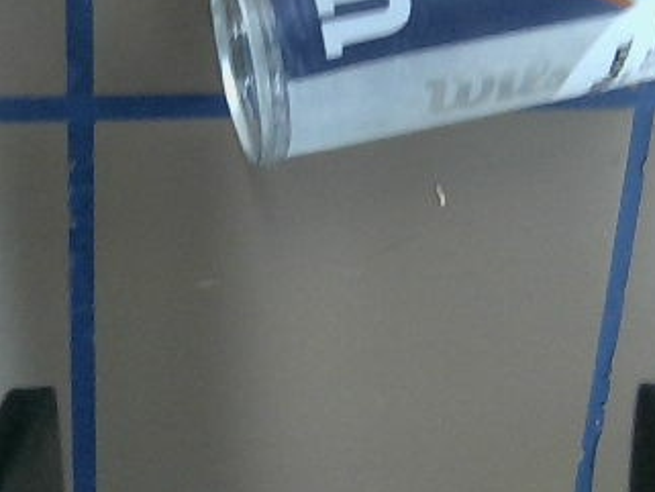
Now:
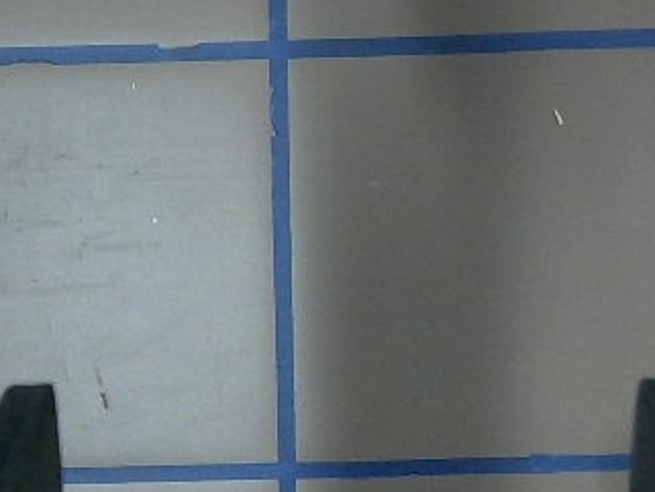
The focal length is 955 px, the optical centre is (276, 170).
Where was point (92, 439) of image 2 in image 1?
out of view
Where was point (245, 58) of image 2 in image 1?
[33, 119]
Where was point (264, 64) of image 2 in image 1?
[60, 128]
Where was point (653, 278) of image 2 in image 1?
[532, 378]
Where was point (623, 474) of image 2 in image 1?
out of view
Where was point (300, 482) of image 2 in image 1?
out of view
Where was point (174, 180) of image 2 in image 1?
out of view
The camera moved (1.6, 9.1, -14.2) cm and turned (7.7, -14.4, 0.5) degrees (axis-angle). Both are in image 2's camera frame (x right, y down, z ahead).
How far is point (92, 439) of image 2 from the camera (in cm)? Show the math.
Match in image 1: out of view, so can't triangulate
Depth by eye ~ 54.3 cm
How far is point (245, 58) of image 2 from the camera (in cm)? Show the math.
Match in image 1: (33, 119)
Lens distortion: small
With the camera's turn undone = (33, 119) rotated by (-7.7, 14.4, -0.5) degrees = (278, 249)
Parallax in y = 249 - 58 = 191 px
Pixels from centre = 249 - 170 = 79 px
Depth = (focal length * move down - pixels from centre * move ahead) / parallax = (955 * 9.1 - 79 * (-14.2)) / 191 = (8690.5 - (-1121.8)) / 191 = 9812.3 / 191 = 51.4 cm
